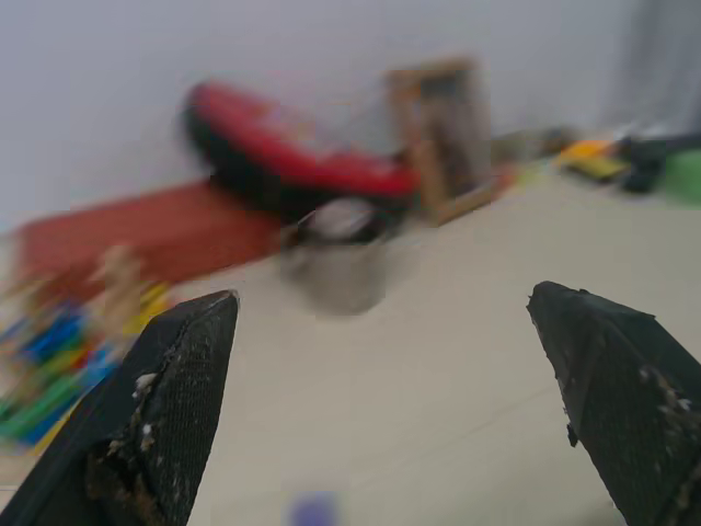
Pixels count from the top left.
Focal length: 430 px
How far would I have to move to get from the surface at x=678, y=435 to the surface at x=641, y=328 in a straight line?

1.9 centimeters.

the depth at the surface at x=220, y=350?

9.0 centimeters.

What's the distance from my viewpoint to the surface at x=678, y=435?

6.0 centimeters.

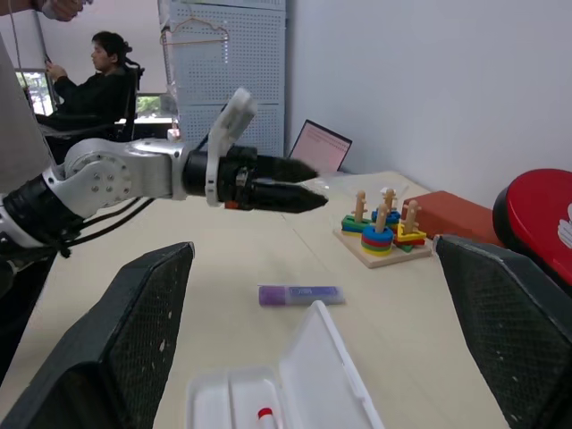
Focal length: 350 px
How far would I have to move to get from the surface at x=528, y=208 to the surface at x=287, y=172 in a straight line?

34.5 centimeters.

the depth at the surface at x=416, y=206?

58.5 centimeters.

What's the distance from my viewpoint to the surface at x=287, y=172?

38.8 centimeters.

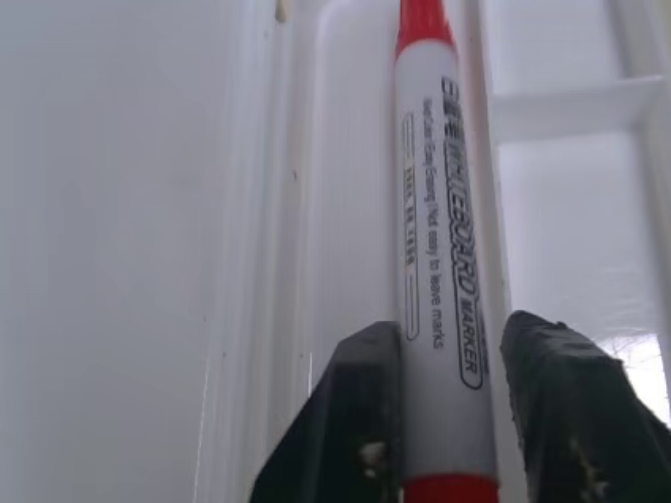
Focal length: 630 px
How far would I have to move to get from the surface at x=451, y=217 to the surface at x=220, y=151 in a straight line?

7.6 centimeters.

the depth at the surface at x=220, y=151?

16.8 centimeters.

What's the distance from my viewpoint to the surface at x=578, y=238?

13.5 centimeters.

